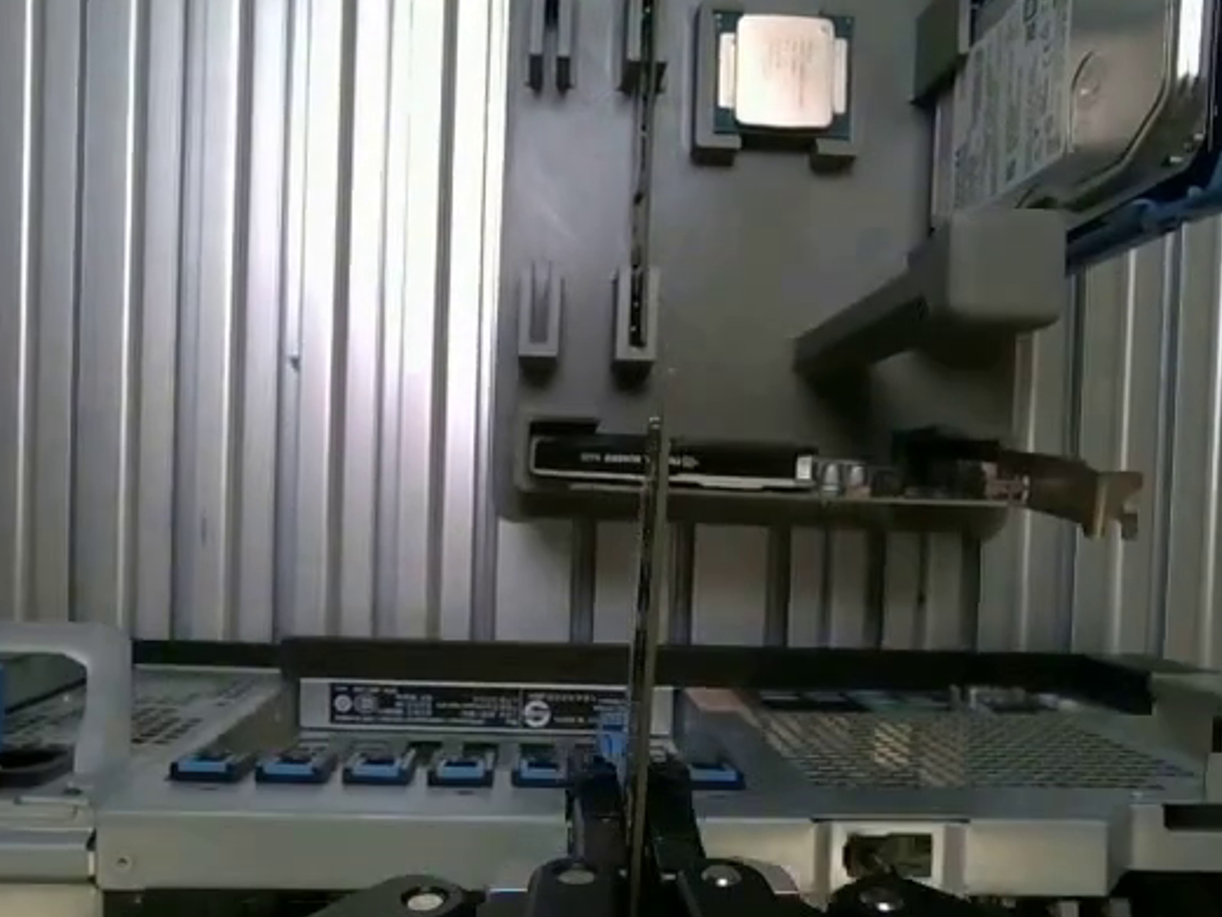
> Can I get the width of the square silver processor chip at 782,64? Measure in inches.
1.7 in
